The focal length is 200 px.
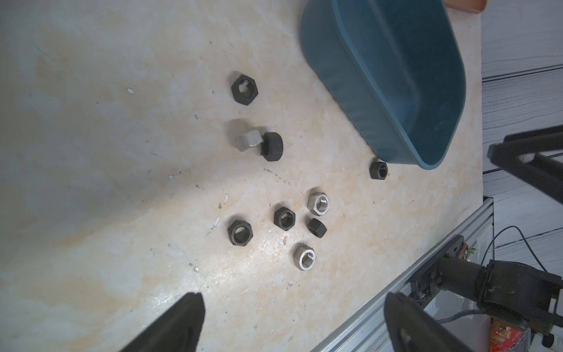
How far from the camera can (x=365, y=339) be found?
29.7 cm

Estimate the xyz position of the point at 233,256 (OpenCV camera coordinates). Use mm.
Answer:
(-52, 64, 190)

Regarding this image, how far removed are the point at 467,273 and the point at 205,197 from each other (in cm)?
44.4

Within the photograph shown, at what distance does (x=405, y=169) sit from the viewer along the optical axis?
1.075 ft

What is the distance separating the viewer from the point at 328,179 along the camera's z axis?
0.802 feet

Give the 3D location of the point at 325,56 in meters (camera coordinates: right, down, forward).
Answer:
(0.037, -0.118, 0.192)

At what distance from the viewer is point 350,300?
0.916ft

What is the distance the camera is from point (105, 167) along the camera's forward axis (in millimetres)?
140

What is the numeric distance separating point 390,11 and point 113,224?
0.367m

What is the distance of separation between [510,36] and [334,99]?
53.5 cm

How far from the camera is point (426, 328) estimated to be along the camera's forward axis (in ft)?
0.223

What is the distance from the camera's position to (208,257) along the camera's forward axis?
0.585 feet

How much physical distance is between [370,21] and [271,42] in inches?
6.12

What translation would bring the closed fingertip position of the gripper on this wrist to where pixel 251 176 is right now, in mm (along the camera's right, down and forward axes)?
(-36, -58, 100)

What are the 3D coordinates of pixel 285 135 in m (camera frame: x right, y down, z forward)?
(-0.002, -0.049, 0.211)

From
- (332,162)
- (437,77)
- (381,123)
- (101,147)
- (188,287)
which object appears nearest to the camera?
(101,147)

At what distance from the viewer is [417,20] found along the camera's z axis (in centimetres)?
24.7

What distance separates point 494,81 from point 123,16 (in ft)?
2.369

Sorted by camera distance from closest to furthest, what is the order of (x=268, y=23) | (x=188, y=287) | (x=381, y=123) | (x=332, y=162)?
(x=188, y=287) < (x=268, y=23) < (x=381, y=123) < (x=332, y=162)

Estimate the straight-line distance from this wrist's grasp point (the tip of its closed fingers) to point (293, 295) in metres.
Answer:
0.150

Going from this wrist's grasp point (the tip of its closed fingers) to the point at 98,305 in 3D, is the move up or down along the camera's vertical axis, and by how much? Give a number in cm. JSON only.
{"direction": "down", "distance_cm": 3.1}

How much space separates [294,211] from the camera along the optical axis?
0.223m

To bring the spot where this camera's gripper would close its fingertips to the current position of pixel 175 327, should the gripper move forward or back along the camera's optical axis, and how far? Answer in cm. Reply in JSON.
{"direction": "back", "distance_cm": 2.4}

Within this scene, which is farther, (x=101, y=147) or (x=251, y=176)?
(x=251, y=176)

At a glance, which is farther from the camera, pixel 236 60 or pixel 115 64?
pixel 236 60

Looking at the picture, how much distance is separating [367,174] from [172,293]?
0.855 ft

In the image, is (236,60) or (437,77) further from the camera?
(437,77)
